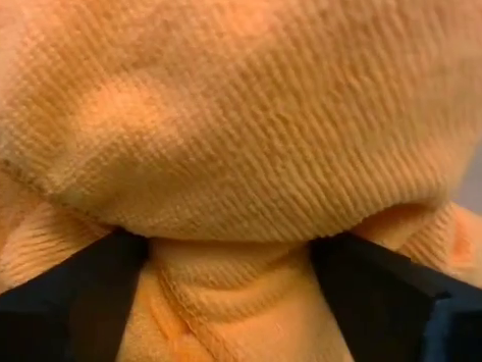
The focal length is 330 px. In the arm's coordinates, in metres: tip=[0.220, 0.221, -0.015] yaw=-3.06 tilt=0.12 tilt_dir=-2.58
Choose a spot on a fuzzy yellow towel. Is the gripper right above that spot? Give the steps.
Fuzzy yellow towel: pixel (236, 123)
Where the gripper would land: (228, 235)
Error right in the image ~ -0.007 m (measured parallel to the ground, though from here the point appears right of the landing spot)
Error up in the image ~ 0.042 m
Image right, in the arm's axes = (cos(yaw), sin(yaw)) = (cos(-3.06), sin(-3.06)) = (-0.997, -0.082)
Image up, in the arm's axes = (-sin(yaw), cos(yaw)) = (0.082, -0.997)
Move = error right * image right + error up * image up = -0.007 * (-0.997, -0.082) + 0.042 * (0.082, -0.997) = (0.010, -0.041) m
New position = tip + move = (0.220, 0.221) + (0.010, -0.041) = (0.230, 0.180) m
Distance to move = sqrt(0.010**2 + (-0.041)**2) = 0.042 m
Lined up (within 0.02 m)? 0.042 >= 0.02, so no
